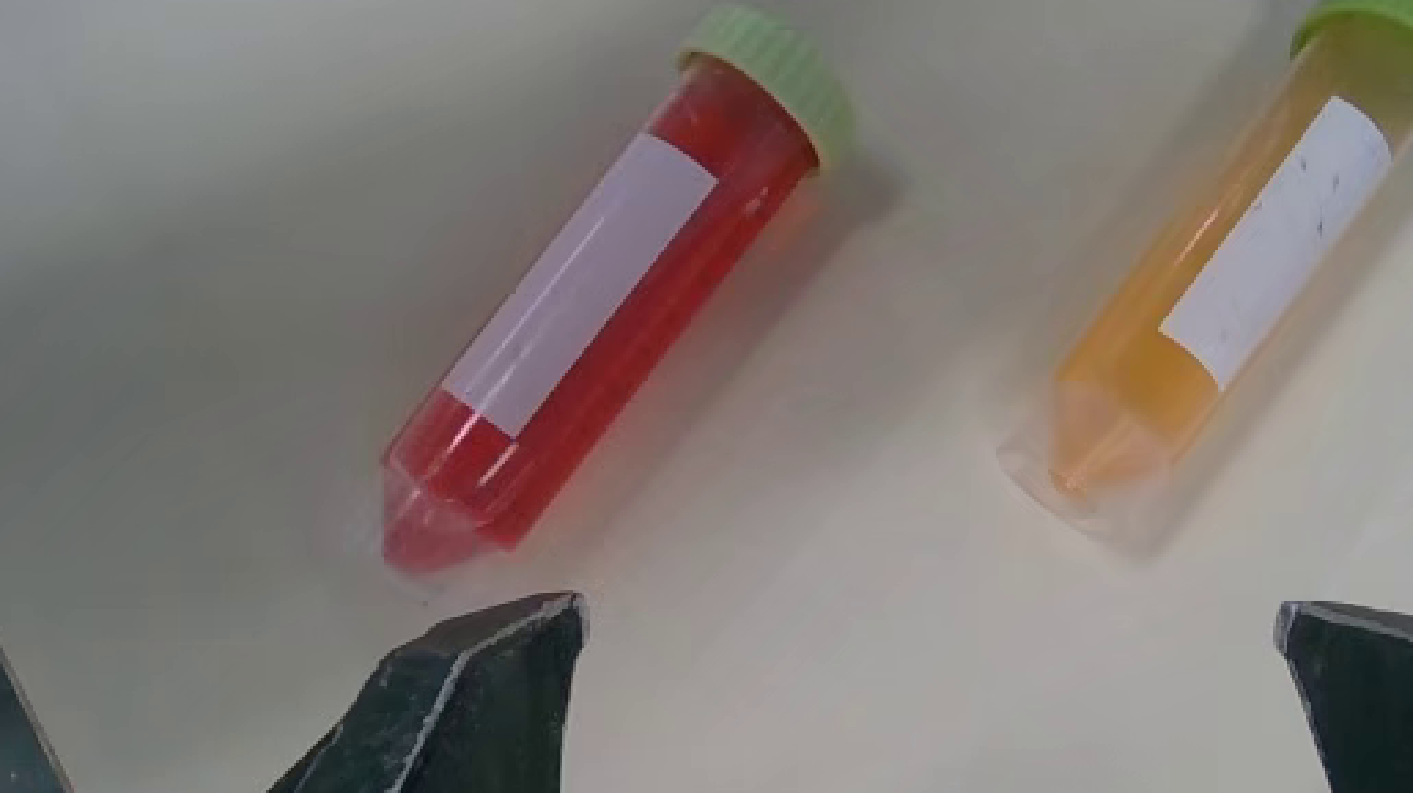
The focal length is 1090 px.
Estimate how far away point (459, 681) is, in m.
0.073
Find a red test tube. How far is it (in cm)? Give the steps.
Location: (753, 116)
Endpoints: (414, 575), (806, 42)
Apparent span = sqrt((806 - 414)^2 + (575 - 42)^2) = 662 px
Physical span: about 11.4 cm
Distance = focal length * physical span / apparent span = 1090 * 11.4 / 662 = 18.8 cm
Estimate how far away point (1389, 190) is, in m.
0.224
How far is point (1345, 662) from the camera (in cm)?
9.2
